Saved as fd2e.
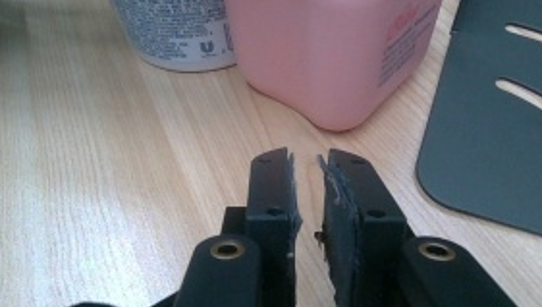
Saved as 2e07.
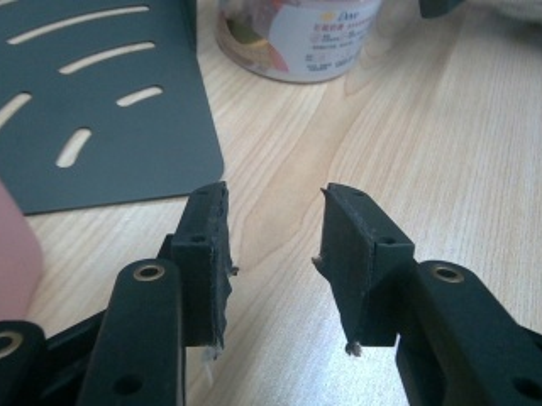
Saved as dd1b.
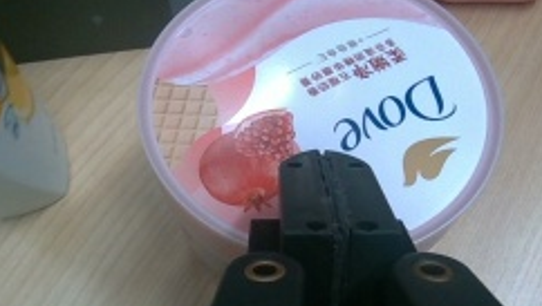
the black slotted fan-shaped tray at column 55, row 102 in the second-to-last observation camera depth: 0.176 m
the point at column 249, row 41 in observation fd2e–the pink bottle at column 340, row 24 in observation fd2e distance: 0.049 m
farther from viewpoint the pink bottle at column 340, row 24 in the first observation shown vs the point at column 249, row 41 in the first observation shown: the point at column 249, row 41 in the first observation shown
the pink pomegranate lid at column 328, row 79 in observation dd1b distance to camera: 0.137 m
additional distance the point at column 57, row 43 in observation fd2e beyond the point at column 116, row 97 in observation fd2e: 0.031 m
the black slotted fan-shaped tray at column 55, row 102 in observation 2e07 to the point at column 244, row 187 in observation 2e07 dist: 0.106 m
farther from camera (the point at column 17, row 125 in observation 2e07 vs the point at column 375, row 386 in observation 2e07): the point at column 17, row 125 in observation 2e07
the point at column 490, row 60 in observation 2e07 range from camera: 0.267 m
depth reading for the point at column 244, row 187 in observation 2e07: 0.169 m
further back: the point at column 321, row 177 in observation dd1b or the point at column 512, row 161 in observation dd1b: the point at column 512, row 161 in observation dd1b
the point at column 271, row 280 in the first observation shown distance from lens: 0.079 m
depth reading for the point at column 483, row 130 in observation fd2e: 0.167 m
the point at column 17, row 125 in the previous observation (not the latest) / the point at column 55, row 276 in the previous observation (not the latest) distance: 0.082 m
